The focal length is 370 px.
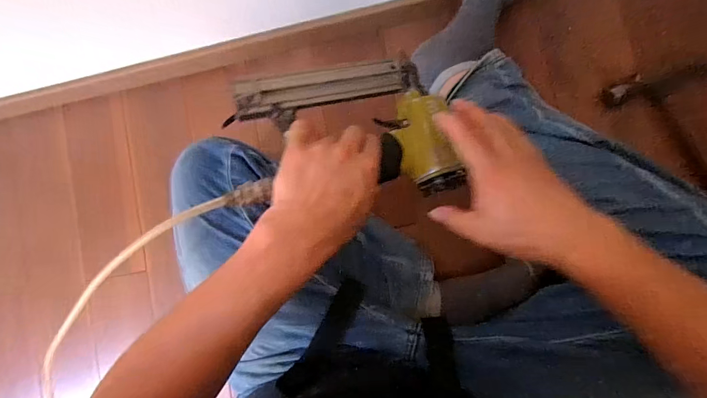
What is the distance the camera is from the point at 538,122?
18.98 inches

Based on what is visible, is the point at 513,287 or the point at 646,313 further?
the point at 513,287

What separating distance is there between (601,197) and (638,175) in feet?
0.160

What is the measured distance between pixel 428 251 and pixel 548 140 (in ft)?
0.730

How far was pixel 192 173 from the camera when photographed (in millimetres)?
477

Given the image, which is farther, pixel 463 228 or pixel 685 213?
pixel 685 213

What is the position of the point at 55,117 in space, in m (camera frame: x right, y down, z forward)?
(-0.595, -0.163, 0.736)

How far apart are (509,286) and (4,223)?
0.947 meters

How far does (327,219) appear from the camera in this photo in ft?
1.033

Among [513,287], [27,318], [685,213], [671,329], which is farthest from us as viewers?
[27,318]

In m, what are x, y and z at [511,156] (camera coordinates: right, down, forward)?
(0.145, -0.039, 0.341)

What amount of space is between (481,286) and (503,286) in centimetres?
3.0

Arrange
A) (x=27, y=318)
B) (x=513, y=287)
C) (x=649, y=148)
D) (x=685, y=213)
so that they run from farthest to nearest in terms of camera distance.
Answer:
(x=27, y=318) → (x=649, y=148) → (x=513, y=287) → (x=685, y=213)

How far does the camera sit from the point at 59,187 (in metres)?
0.738

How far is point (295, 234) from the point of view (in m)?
0.305

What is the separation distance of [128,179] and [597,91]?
2.736ft

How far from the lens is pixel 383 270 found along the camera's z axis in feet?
1.787

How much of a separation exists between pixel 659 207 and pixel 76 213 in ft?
3.073

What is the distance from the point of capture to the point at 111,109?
0.705 m

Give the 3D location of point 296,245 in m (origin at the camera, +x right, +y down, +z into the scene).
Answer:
(-0.047, 0.038, 0.304)

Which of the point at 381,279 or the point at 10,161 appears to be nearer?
the point at 381,279

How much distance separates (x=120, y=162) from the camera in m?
0.700

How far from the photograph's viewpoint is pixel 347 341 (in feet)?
1.428
